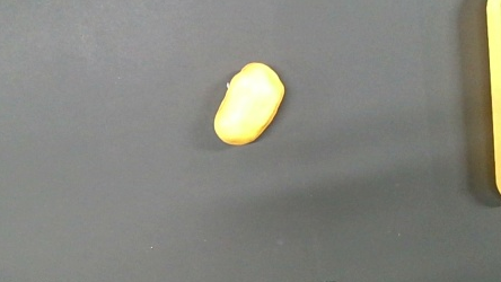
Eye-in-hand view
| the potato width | 6.0 cm |
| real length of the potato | 9.4 cm |
